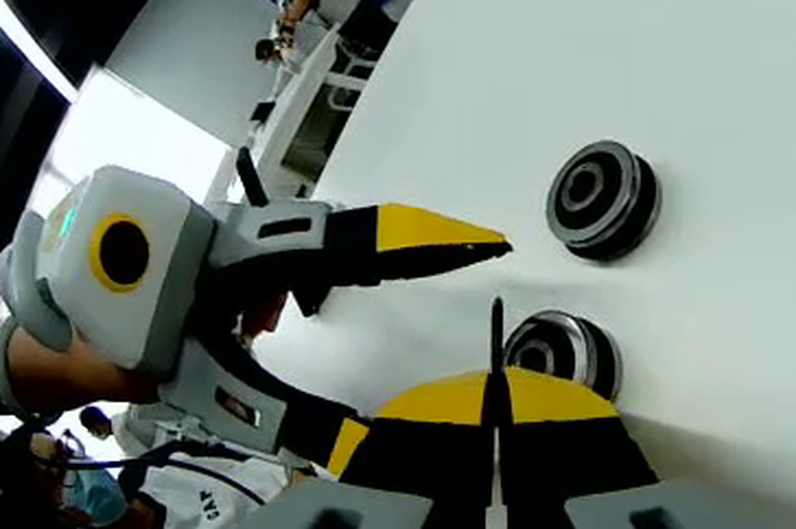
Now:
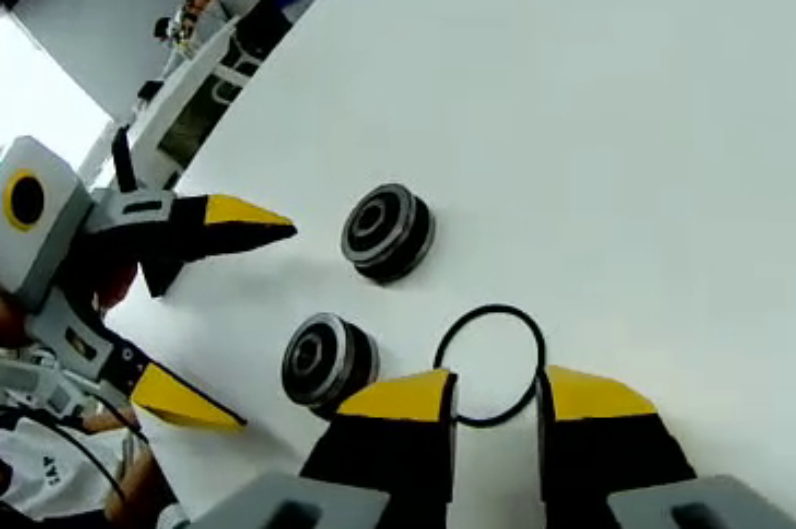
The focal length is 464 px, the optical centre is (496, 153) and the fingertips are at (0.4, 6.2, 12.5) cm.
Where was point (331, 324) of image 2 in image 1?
[561, 324]
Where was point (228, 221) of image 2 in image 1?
[414, 246]
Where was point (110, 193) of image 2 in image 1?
[239, 209]
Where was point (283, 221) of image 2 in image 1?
[489, 236]
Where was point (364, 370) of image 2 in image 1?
[607, 374]
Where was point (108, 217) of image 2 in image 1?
[240, 242]
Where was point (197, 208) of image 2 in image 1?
[363, 228]
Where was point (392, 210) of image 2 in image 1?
[612, 174]
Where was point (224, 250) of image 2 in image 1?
[410, 274]
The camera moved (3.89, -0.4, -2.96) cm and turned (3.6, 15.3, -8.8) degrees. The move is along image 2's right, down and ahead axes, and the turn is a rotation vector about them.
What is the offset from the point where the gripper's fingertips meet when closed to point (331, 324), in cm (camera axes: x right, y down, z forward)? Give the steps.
Same point in image 1: (561, 324)
Lens distortion: too large to triangulate
Depth by eye ≈ 16.8 cm
Right of the camera ≈ -6.6 cm
Down from the camera ≈ 6.8 cm
From the fingertips = (right, down, depth) - fingertips = (-6.6, 6.8, 16.8) - (0.4, 6.2, 12.5) = (-7.0, 0.6, 4.3) cm
Between the fingers? no
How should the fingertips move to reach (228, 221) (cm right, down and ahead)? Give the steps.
Same point in image 1: (414, 246)
Lens distortion: too large to triangulate
Depth by eye ≈ 19.4 cm
Right of the camera ≈ -12.8 cm
Down from the camera ≈ 3.3 cm
From the fingertips = (right, down, depth) - fingertips = (-12.8, 3.3, 19.4) - (0.4, 6.2, 12.5) = (-13.2, -2.9, 6.9) cm
Between the fingers? no
